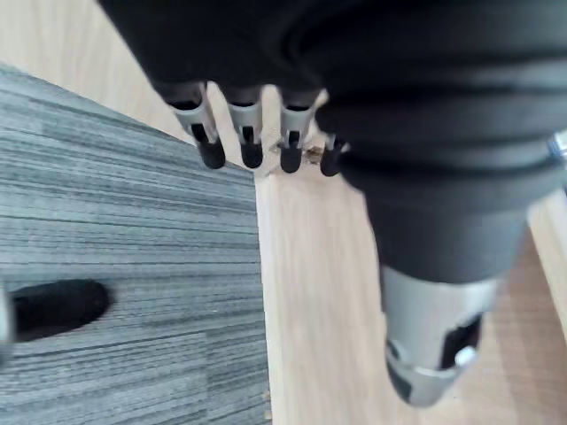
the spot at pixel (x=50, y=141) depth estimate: 403 mm
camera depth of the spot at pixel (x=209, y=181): 537 mm
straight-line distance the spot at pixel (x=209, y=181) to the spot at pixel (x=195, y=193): 40 mm
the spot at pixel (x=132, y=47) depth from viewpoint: 74 mm
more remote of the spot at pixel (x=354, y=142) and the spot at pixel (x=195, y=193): The spot at pixel (x=195, y=193)
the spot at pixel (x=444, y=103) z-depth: 39 mm
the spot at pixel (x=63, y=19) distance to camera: 282 mm
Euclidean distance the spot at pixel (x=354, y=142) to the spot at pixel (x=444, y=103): 16 mm
